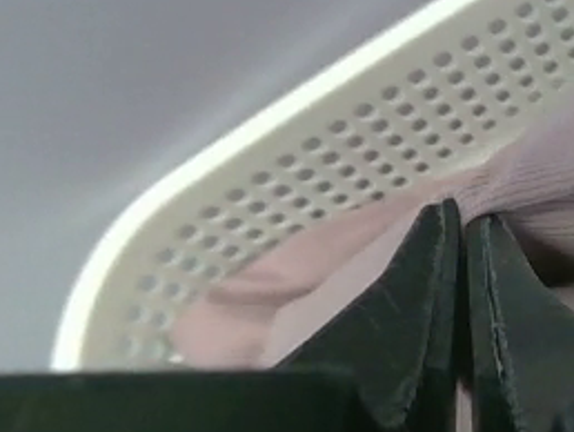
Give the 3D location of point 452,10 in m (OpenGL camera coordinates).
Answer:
(0.057, 0.072, -0.298)

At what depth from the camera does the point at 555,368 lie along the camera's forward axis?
3.09 inches

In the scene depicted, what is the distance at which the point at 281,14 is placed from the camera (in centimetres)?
28.4

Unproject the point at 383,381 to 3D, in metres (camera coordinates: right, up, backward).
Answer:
(0.008, -0.014, -0.077)

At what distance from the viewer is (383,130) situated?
1.098 ft

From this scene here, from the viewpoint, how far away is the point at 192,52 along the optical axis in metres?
0.282

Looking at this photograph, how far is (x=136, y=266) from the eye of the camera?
0.334 meters

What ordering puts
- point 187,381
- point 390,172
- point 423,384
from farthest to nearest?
point 390,172
point 423,384
point 187,381

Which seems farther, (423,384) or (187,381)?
(423,384)

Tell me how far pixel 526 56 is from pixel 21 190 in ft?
0.601

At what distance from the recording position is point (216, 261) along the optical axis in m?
0.350

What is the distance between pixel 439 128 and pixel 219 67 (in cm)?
9.6

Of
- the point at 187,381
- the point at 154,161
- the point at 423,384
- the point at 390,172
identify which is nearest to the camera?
the point at 187,381

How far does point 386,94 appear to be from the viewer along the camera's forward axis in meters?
0.320

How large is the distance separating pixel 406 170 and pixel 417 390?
0.286m

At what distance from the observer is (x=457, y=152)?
0.357 meters

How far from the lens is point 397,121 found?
0.332 m

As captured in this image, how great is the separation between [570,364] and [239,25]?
21.8 cm

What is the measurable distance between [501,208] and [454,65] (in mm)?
192

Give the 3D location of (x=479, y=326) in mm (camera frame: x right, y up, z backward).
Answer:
(20, -12, -93)

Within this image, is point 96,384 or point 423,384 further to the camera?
point 423,384

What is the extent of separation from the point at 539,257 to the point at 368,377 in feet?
0.222
